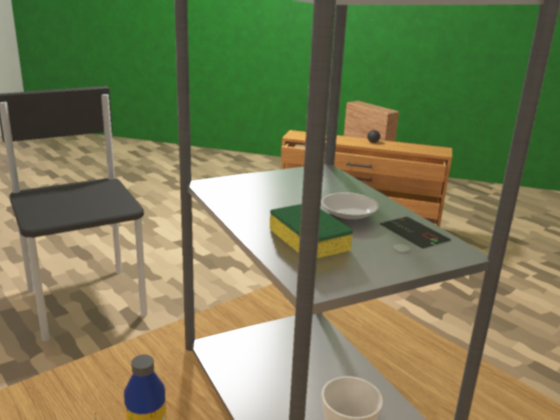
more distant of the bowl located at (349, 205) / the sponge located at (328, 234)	the bowl
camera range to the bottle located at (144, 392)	763 millimetres
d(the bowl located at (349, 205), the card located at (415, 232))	114 millimetres
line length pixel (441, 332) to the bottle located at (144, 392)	1755 millimetres
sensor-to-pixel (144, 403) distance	763 millimetres
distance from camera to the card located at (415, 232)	788 millimetres
